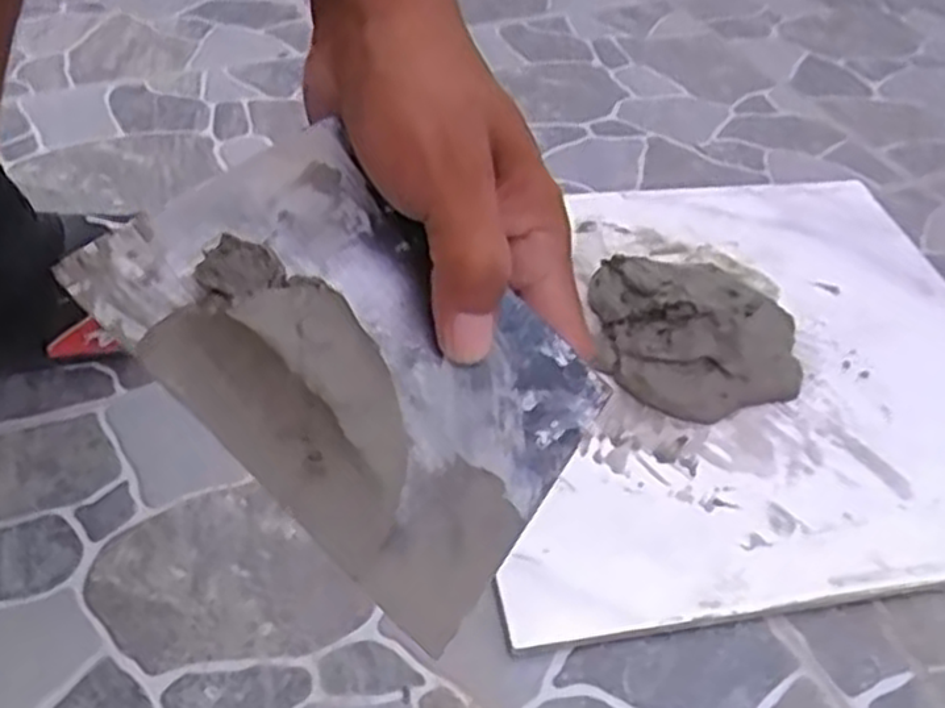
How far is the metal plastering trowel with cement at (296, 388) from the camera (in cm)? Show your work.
Opposite edges: (63, 258), (448, 643)
Real size ≈ 15.0 cm
Size in pixels = √((448 − 63)² + (643 − 258)²) = 544 px
Focal length ≈ 920 px
Depth = focal length × real size ÷ size in pixels = 920 × 15.0 ÷ 544 = 25.4 cm
